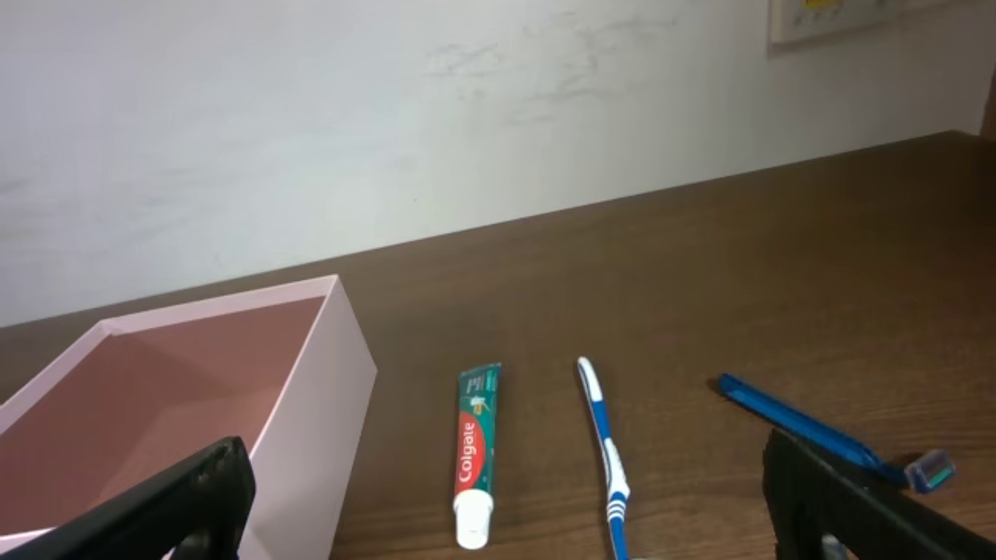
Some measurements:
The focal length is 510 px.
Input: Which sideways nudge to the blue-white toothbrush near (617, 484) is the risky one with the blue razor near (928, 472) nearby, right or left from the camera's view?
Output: right
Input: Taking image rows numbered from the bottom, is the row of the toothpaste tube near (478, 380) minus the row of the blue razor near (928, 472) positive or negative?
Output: positive
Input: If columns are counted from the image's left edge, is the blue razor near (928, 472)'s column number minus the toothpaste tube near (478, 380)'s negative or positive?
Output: positive
